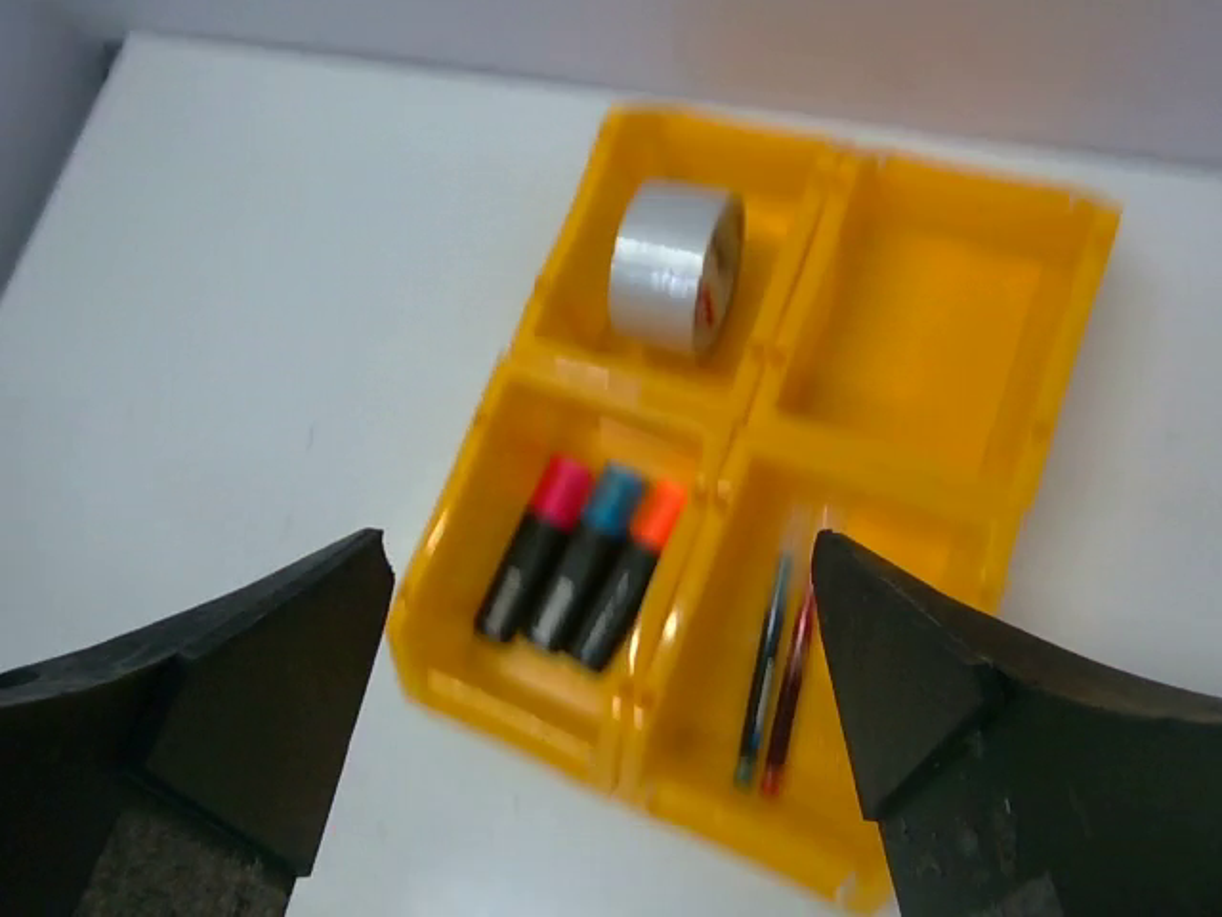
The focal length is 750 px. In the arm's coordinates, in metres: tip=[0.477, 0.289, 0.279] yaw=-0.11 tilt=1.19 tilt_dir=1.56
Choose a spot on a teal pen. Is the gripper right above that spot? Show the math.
Teal pen: at (770, 639)
Where the gripper would land: (732, 634)
Offset right in the image ≈ 0.019 m
Offset up in the image ≈ -0.003 m
Image right, in the arm's axes = (cos(yaw), sin(yaw)) = (cos(-0.11), sin(-0.11)) = (0.994, -0.110)
Image up, in the arm's axes = (-sin(yaw), cos(yaw)) = (0.110, 0.994)
Move = offset right · image right + offset up · image up = 0.019 · (0.994, -0.110) + (-0.003) · (0.110, 0.994) = (0.019, -0.005) m
New position = tip + move = (0.477, 0.289) + (0.019, -0.005) = (0.496, 0.284) m
Distance to move = √(0.019² + (-0.005)²) = 0.01965 m
Lined up (within 0.02 m)? 0.01965 < 0.02, so yes
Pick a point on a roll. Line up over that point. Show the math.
Roll: at (676, 258)
Where the gripper would land: (732, 634)
Offset right in the image ≈ -0.012 m
Offset up in the image ≈ 0.170 m
Image right, in the arm's axes = (cos(yaw), sin(yaw)) = (cos(-0.11), sin(-0.11)) = (0.994, -0.110)
Image up, in the arm's axes = (-sin(yaw), cos(yaw)) = (0.110, 0.994)
Move = offset right · image right + offset up · image up = -0.012 · (0.994, -0.110) + 0.170 · (0.110, 0.994) = (0.007, 0.170) m
New position = tip + move = (0.477, 0.289) + (0.007, 0.170) = (0.484, 0.459) m
Distance to move = √(0.007² + 0.170²) = 0.170 m
Already lined up (within 0.02 m)? 0.170 ≥ 0.02, so no
